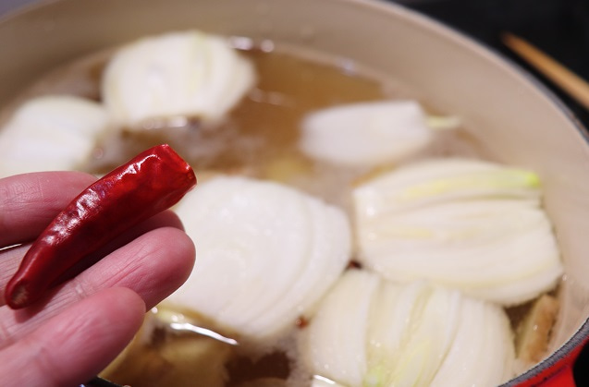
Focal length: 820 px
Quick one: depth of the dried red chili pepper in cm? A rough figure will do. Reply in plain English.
Around 21 centimetres.
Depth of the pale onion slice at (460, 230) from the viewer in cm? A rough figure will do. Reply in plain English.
Depth: 27 centimetres.
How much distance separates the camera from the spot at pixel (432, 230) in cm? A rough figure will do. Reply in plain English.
It's about 27 centimetres away.
